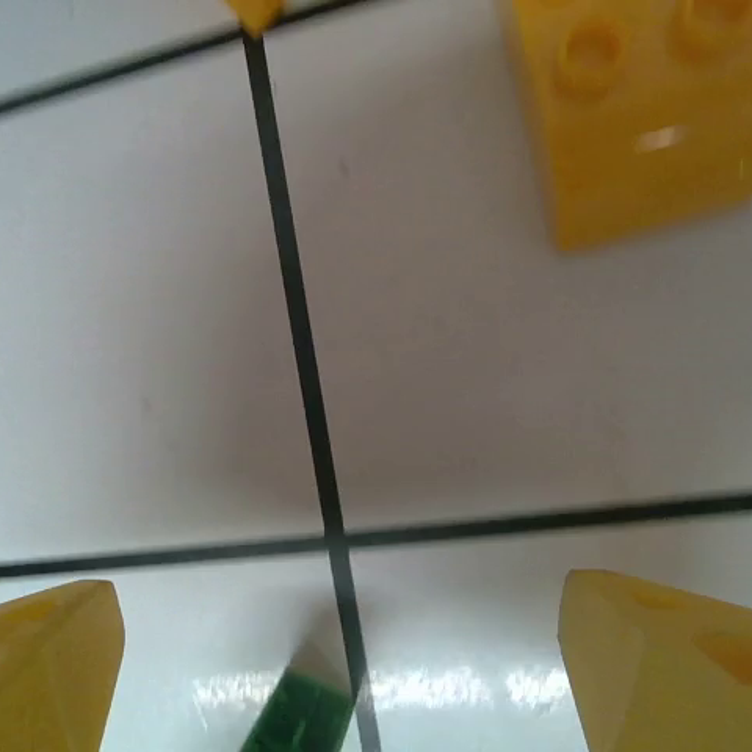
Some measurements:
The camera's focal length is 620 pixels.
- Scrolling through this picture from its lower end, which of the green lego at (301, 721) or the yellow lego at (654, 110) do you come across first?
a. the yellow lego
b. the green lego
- b.
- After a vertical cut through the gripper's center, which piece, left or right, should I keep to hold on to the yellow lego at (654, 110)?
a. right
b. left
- a.
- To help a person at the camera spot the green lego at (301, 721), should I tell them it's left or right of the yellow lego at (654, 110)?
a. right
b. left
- b.
